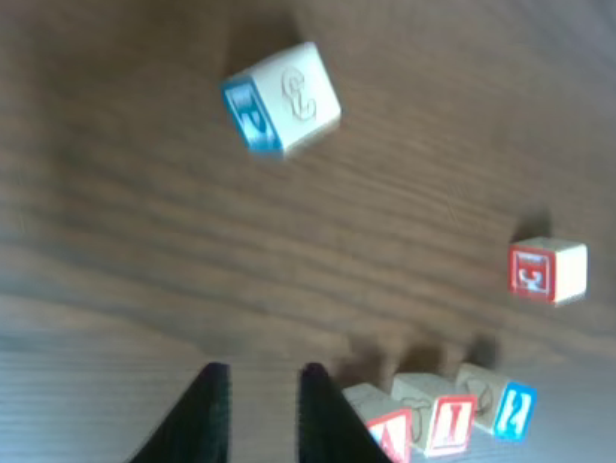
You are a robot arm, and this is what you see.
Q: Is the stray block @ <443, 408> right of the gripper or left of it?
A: right
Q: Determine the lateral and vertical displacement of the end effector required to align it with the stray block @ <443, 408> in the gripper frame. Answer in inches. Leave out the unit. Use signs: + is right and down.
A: [3, 4]
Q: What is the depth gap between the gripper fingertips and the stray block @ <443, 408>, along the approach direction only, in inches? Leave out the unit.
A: 4
